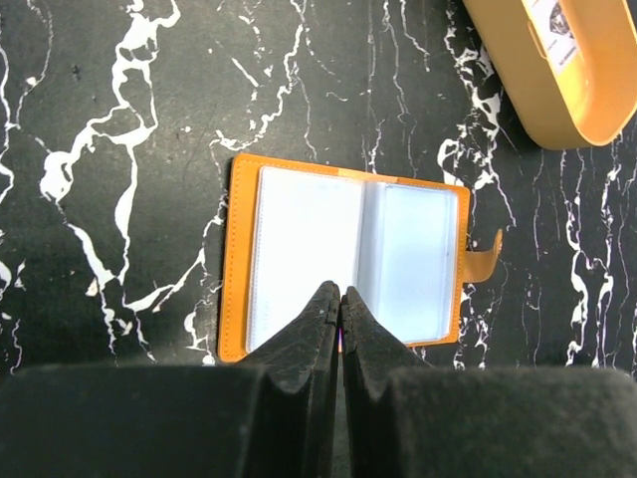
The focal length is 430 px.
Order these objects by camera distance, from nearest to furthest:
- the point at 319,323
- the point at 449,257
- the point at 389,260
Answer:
the point at 319,323, the point at 389,260, the point at 449,257

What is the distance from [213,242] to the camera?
0.21 m

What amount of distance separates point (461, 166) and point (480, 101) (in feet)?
0.16

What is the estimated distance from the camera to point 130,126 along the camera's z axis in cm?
19.6

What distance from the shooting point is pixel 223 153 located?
0.21m

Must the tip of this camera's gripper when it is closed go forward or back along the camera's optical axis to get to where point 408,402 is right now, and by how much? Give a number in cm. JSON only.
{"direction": "back", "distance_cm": 11.6}

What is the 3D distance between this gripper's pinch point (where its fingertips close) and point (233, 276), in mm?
82

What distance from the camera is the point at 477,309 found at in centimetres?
29.8

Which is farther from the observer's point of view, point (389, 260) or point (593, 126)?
point (593, 126)

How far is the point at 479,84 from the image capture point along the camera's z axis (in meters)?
0.29

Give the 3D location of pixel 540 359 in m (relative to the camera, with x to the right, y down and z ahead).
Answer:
(0.180, 0.098, 0.335)

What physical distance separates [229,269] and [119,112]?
0.280 feet

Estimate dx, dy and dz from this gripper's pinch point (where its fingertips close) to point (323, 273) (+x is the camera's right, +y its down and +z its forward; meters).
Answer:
(-0.004, -0.001, 0.083)

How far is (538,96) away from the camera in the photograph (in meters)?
0.27

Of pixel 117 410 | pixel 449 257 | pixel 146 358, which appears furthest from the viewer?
pixel 449 257

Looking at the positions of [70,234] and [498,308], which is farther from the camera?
[498,308]

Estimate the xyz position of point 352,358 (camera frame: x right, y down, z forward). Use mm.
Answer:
(7, 24, 86)

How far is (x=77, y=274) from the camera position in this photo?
0.624ft

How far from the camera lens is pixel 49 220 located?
185 millimetres

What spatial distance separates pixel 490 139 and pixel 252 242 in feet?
0.61

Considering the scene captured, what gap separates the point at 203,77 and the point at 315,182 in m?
0.07

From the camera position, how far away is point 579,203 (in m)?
0.34

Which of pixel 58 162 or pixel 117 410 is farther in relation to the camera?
pixel 58 162

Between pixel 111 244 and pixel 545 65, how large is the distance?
26.1 centimetres

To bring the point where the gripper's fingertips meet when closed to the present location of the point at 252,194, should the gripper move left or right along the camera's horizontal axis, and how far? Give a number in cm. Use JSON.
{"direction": "left", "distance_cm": 3.9}

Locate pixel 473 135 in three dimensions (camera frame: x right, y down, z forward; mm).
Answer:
(106, -70, 287)

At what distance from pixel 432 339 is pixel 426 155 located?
11.6cm
